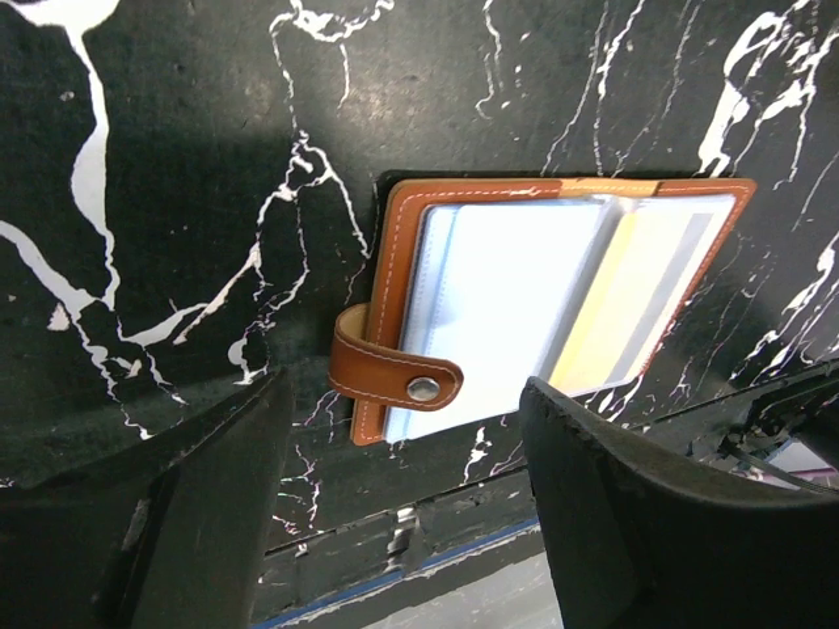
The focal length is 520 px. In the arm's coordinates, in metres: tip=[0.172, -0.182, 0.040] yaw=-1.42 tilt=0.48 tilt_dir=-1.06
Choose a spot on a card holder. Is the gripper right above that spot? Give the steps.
Card holder: pixel (386, 376)
Going straight down, the gripper lands at: (403, 383)
Error right in the image: about -0.005 m
Error up in the image: about 0.002 m
Image right, in the arm's axes = (cos(yaw), sin(yaw)) = (cos(-1.42), sin(-1.42)) = (0.150, -0.989)
Image up, in the arm's axes = (-sin(yaw), cos(yaw)) = (0.989, 0.150)
Move = error right * image right + error up * image up = -0.005 * (0.150, -0.989) + 0.002 * (0.989, 0.150) = (0.001, 0.005) m
Target = tip + move = (0.172, -0.182) + (0.001, 0.005) = (0.173, -0.177) m
Length of the move = sqrt(0.001^2 + 0.005^2) = 0.005 m
Lined up (within 0.02 m)? 0.005 < 0.02, so yes
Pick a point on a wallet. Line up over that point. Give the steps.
Wallet: pixel (557, 281)
Going straight down, the gripper lands at: (403, 383)
Error right in the image: about 0.065 m
Error up in the image: about 0.006 m
Image right, in the arm's axes = (cos(yaw), sin(yaw)) = (cos(-1.42), sin(-1.42)) = (0.150, -0.989)
Image up, in the arm's axes = (-sin(yaw), cos(yaw)) = (0.989, 0.150)
Move = error right * image right + error up * image up = 0.065 * (0.150, -0.989) + 0.006 * (0.989, 0.150) = (0.016, -0.063) m
Target = tip + move = (0.172, -0.182) + (0.016, -0.063) = (0.188, -0.245) m
Length of the move = sqrt(0.016^2 + (-0.063)^2) = 0.065 m
Lined up already (within 0.02 m)? 0.065 >= 0.02, so no
